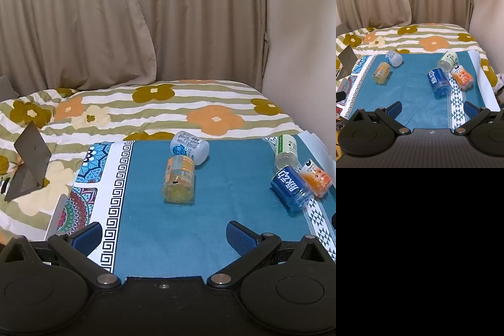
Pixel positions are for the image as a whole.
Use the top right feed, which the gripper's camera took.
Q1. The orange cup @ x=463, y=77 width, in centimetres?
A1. 5.4 centimetres

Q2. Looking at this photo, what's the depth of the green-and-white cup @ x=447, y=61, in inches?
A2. 14.5 inches

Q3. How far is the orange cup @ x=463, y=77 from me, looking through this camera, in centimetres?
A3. 32.5 centimetres

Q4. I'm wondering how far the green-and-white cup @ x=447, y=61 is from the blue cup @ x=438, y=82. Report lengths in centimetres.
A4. 11.4 centimetres

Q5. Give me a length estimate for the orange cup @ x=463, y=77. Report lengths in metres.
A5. 0.095 metres

